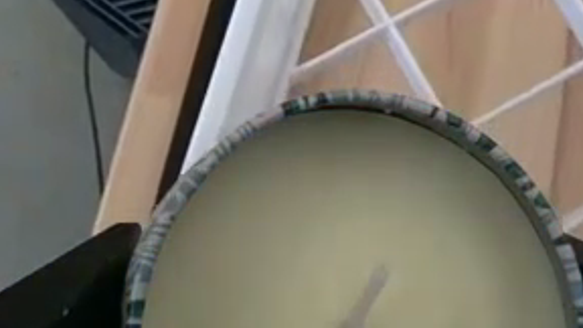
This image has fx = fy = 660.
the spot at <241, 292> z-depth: 0.083 m
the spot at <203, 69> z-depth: 0.251 m
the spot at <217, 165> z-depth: 0.086 m
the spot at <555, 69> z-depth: 0.277 m
